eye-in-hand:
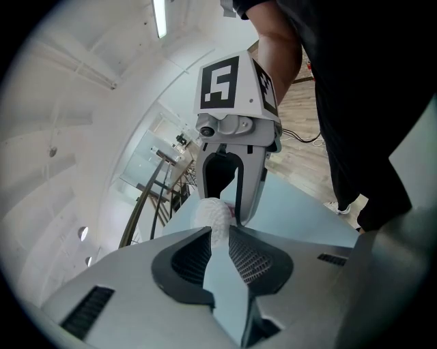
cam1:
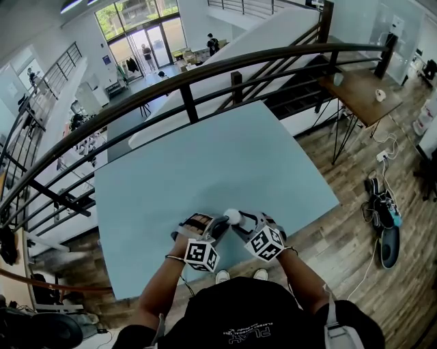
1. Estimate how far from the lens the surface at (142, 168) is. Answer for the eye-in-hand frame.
4.15 m.
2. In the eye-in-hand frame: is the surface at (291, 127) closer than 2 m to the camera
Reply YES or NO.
YES.
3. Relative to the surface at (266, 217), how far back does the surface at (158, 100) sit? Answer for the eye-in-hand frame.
1.87 m.
